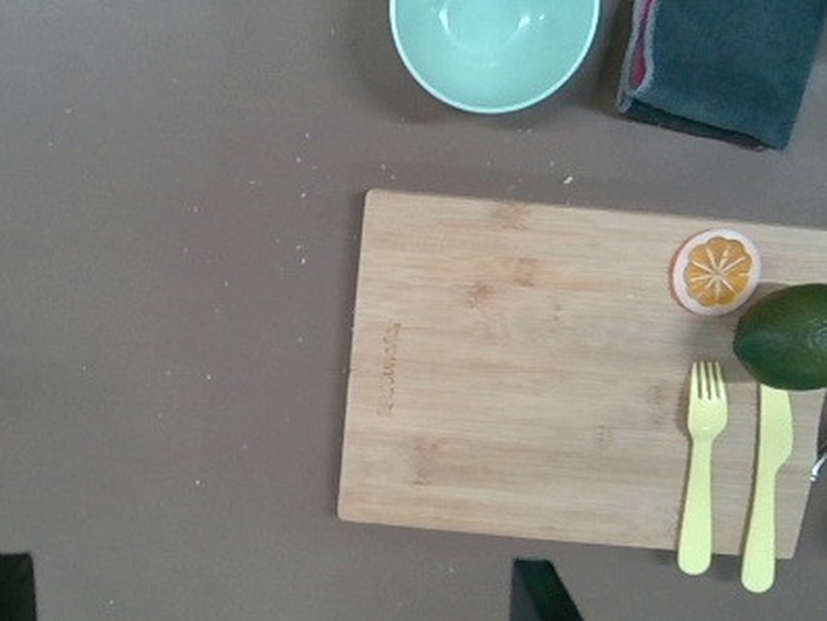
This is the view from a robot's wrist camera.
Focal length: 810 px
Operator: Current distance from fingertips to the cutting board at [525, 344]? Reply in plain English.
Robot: About 15.9 inches.
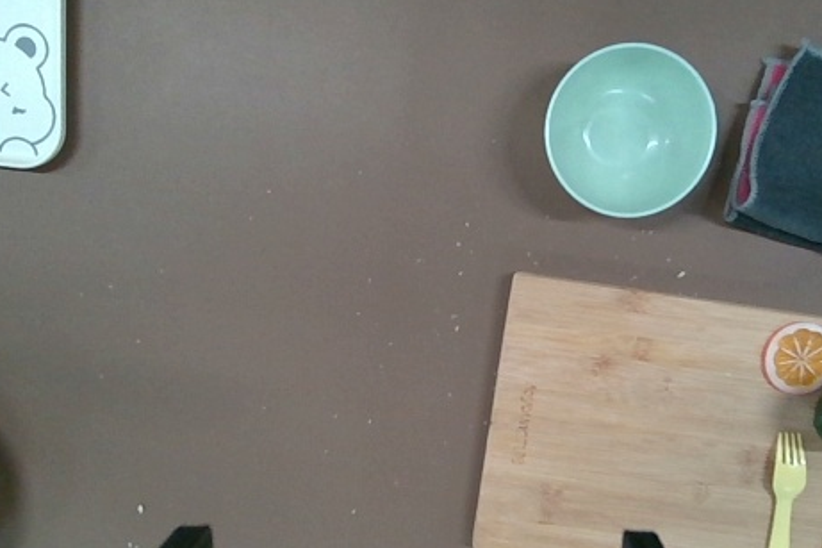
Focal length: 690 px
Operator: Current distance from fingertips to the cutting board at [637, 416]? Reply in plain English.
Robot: About 16.4 inches.
